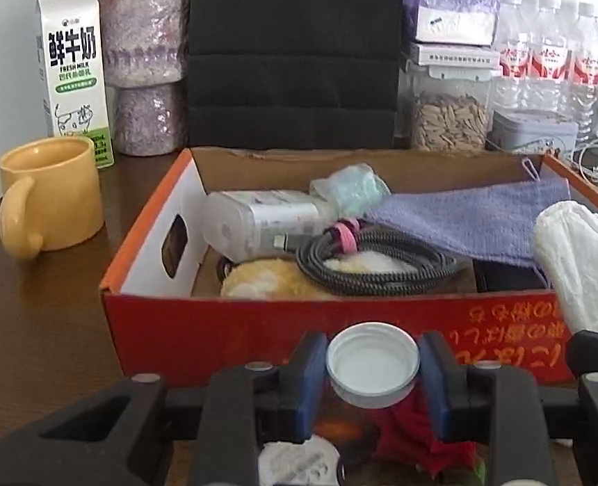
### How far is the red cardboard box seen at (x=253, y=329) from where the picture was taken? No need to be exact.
0.25 m

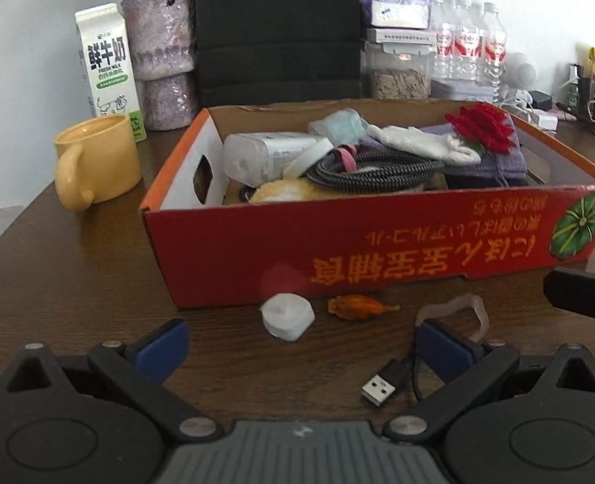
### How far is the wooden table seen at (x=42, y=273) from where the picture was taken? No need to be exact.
0.25 m

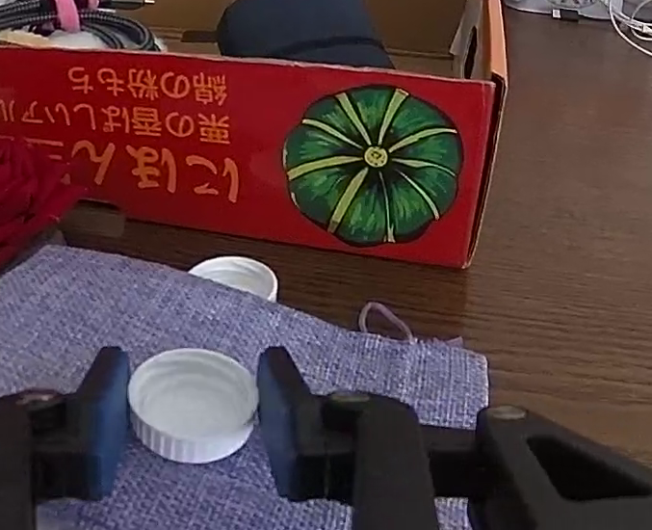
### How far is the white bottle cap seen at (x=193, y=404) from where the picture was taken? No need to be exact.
0.16 m

